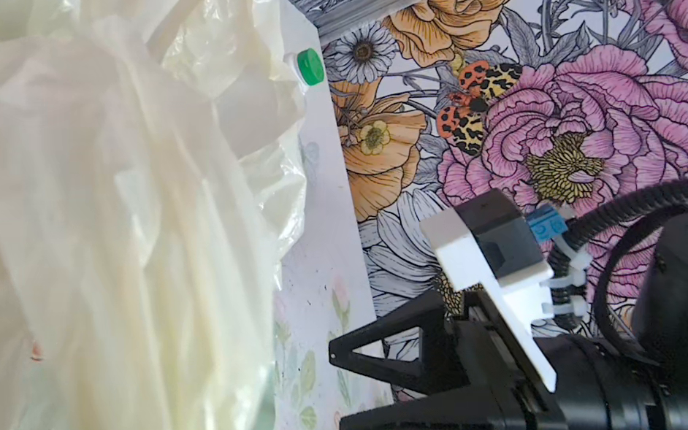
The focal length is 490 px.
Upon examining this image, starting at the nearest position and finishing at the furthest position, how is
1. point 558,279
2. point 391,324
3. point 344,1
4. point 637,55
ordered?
1. point 558,279
2. point 391,324
3. point 637,55
4. point 344,1

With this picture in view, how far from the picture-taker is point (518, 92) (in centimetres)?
90.1

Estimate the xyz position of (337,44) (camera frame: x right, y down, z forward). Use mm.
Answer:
(-16, -333, 1033)

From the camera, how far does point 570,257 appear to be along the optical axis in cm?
30.5

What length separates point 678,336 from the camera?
0.306m

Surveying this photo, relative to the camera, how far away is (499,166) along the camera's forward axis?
0.900 m

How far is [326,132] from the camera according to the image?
868 millimetres

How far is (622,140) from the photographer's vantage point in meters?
0.847

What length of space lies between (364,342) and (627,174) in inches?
24.45

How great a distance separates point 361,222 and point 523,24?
0.411 m

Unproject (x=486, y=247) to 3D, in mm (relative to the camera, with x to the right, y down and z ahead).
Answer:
(66, 12, 287)

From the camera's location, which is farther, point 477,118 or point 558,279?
point 477,118

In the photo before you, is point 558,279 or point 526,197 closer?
point 558,279

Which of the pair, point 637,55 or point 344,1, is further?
point 344,1

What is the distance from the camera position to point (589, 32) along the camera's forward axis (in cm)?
87.2

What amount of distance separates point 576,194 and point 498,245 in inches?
24.69

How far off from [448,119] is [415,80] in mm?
90

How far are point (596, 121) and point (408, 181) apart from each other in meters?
0.277

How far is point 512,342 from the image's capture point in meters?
0.315

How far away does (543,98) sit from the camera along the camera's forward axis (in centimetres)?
88.7

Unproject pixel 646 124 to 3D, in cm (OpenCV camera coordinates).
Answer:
(40.1, -12.9, 83.8)

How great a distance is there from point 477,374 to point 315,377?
350 millimetres

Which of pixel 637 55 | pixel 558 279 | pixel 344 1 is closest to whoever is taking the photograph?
pixel 558 279
